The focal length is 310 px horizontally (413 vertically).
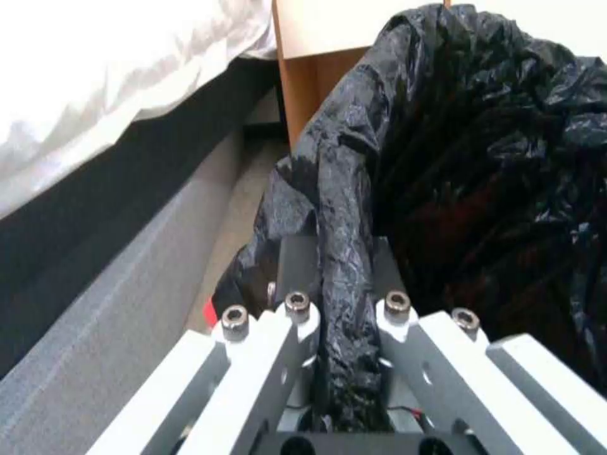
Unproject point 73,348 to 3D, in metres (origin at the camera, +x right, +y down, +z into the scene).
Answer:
(-0.263, 0.102, 0.344)

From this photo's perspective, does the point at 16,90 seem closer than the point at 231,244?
Yes

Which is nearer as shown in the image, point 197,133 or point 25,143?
point 25,143

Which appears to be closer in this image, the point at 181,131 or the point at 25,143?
the point at 25,143

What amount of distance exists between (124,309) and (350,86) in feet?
1.304

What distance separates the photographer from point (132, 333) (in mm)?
429

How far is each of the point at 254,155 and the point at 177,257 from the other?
60.3cm

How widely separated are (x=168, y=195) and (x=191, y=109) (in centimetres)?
12.2

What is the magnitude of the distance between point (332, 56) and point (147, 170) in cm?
70.8

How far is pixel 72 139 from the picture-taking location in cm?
31.2

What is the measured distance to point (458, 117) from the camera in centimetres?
19.1

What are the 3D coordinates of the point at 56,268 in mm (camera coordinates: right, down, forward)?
(-284, 34, 347)

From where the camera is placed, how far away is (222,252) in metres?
0.732

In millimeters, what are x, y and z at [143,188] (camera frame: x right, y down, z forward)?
(-247, -46, 466)

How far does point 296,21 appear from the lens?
70.6 centimetres

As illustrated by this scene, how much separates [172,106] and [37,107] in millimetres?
194

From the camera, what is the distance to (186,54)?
470 millimetres

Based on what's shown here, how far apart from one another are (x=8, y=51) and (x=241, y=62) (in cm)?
49.2

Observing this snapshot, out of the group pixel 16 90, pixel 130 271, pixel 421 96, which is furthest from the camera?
pixel 130 271

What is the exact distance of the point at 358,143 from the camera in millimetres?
144

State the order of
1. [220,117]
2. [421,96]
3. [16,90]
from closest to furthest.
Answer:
[421,96] < [16,90] < [220,117]

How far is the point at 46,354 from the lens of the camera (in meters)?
0.329

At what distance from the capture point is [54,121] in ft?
0.947
